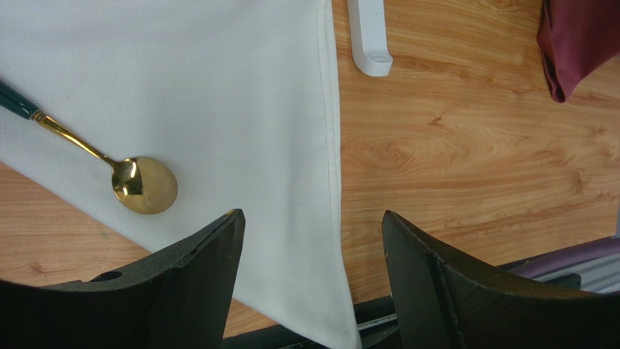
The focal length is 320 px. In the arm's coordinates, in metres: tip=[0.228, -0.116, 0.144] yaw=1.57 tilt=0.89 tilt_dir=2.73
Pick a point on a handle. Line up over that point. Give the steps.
Handle: at (18, 105)
Spot straight below the gripper: (242, 185)
Offset right in the picture: about -0.145 m
Offset up in the picture: about 0.058 m
Picture right, in the arm's axes = (cos(yaw), sin(yaw)) = (cos(1.57), sin(1.57)) = (0.001, 1.000)
Picture up, in the arm's axes = (-sin(yaw), cos(yaw)) = (-1.000, 0.001)
Move = offset right * picture right + offset up * picture up = -0.145 * (0.001, 1.000) + 0.058 * (-1.000, 0.001) = (-0.058, -0.145) m
Goal = tip + move = (0.228, -0.116) + (-0.058, -0.145) = (0.170, -0.261) m
Distance to move = sqrt((-0.058)^2 + (-0.145)^2) = 0.156 m
Lined up before moving (within 0.02 m)? 0.156 >= 0.02, so no
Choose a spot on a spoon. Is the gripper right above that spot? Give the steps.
Spoon: at (145, 187)
Spot straight below the gripper: (242, 185)
Offset right in the picture: about -0.075 m
Offset up in the picture: about 0.004 m
Picture right, in the arm's axes = (cos(yaw), sin(yaw)) = (cos(1.57), sin(1.57)) = (0.001, 1.000)
Picture up, in the arm's axes = (-sin(yaw), cos(yaw)) = (-1.000, 0.001)
Move = offset right * picture right + offset up * picture up = -0.075 * (0.001, 1.000) + 0.004 * (-1.000, 0.001) = (-0.004, -0.075) m
Goal = tip + move = (0.228, -0.116) + (-0.004, -0.075) = (0.224, -0.191) m
Distance to move = sqrt((-0.004)^2 + (-0.075)^2) = 0.075 m
Lined up (within 0.02 m)? 0.075 >= 0.02, so no
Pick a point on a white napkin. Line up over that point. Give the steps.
White napkin: at (188, 83)
Spot straight below the gripper: (242, 185)
Offset right in the picture: about -0.043 m
Offset up in the picture: about 0.083 m
Picture right, in the arm's axes = (cos(yaw), sin(yaw)) = (cos(1.57), sin(1.57)) = (0.001, 1.000)
Picture up, in the arm's axes = (-sin(yaw), cos(yaw)) = (-1.000, 0.001)
Move = offset right * picture right + offset up * picture up = -0.043 * (0.001, 1.000) + 0.083 * (-1.000, 0.001) = (-0.083, -0.043) m
Goal = tip + move = (0.228, -0.116) + (-0.083, -0.043) = (0.145, -0.159) m
Distance to move = sqrt((-0.083)^2 + (-0.043)^2) = 0.093 m
Lined up before moving (within 0.02 m)? 0.093 >= 0.02, so no
